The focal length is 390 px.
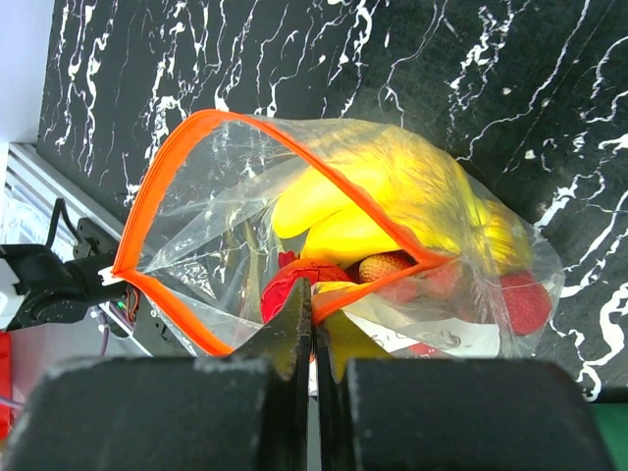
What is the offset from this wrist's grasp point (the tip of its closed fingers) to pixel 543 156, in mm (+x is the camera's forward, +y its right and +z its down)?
(122, 162, -78)

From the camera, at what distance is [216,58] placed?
15.39 inches

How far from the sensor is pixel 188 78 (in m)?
0.41

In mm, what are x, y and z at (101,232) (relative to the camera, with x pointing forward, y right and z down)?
(516, -292, -10)

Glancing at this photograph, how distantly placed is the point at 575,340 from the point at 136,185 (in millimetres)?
485

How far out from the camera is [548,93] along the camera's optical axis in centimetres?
26.3

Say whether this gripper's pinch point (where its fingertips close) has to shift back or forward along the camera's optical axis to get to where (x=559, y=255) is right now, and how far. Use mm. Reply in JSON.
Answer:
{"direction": "forward", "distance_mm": 127}

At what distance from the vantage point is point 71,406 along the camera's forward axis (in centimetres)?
3.2

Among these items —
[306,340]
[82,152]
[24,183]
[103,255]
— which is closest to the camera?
[306,340]

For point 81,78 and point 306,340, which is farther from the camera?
point 81,78

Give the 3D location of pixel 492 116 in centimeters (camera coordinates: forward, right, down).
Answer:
(28.2, 12.9, -9.1)

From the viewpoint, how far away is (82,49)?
1.599 feet

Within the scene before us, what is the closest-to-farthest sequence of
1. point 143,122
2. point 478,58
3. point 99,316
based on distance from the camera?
point 478,58 < point 143,122 < point 99,316

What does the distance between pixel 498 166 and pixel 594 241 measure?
0.08 meters

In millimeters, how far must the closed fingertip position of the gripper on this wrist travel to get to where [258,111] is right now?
276

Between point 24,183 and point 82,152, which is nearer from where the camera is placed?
point 82,152

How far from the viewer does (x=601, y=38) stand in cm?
24.5

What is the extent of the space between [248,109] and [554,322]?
1.073 feet

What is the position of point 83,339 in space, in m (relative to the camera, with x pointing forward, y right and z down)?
(0.594, -0.365, 0.155)

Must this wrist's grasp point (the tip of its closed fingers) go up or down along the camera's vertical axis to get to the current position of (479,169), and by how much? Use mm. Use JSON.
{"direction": "up", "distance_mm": 73}

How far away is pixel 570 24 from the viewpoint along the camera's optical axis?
0.25 metres

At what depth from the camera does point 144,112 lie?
0.45 metres

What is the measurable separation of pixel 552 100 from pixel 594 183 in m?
0.06

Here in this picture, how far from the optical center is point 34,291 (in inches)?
15.04

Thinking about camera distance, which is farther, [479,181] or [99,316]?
[99,316]

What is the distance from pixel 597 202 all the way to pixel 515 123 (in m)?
0.08

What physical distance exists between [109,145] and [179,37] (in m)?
0.18
